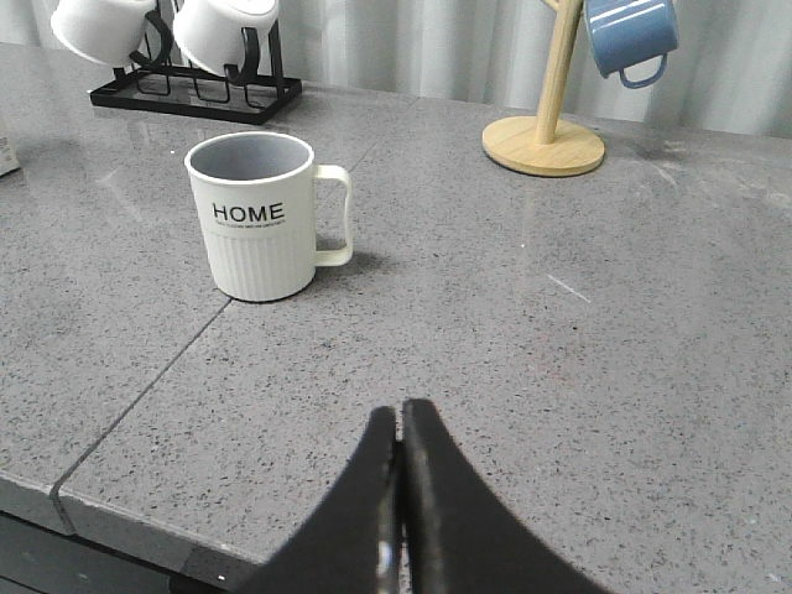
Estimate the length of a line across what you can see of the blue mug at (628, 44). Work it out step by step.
Real size ≈ 7.2 cm
Edge pixels: (592, 44), (677, 44)
Size in pixels = 677 - 592 = 85 px
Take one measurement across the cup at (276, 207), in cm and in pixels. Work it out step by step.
Real size ≈ 11.7 cm
Edge pixels: (257, 132), (297, 291)
Size in pixels = √((297 - 257)² + (291 - 132)²) = 164 px
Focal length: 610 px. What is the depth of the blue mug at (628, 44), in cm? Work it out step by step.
Depth = focal length × real size / size in pixels = 610 × 7.2 / 85 = 51.7 cm
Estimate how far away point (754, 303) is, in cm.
44.3
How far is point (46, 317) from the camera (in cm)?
41.5
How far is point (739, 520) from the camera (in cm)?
30.1
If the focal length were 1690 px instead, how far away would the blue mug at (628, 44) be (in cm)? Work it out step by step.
Depth = focal length × real size / size in pixels = 1690 × 7.2 / 85 = 143.2 cm
